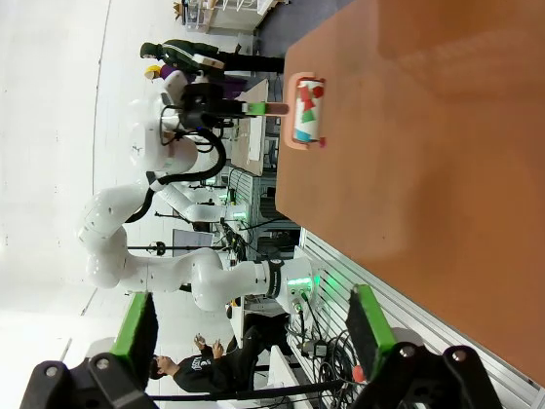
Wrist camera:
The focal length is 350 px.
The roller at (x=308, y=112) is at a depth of 60 centimetres.
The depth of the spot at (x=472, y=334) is 41 centimetres.
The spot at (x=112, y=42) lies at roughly 323 centimetres from the camera.
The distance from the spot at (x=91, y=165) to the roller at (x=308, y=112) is 341 centimetres.
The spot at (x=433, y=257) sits 51 centimetres from the camera.
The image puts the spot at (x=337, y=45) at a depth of 89 centimetres.
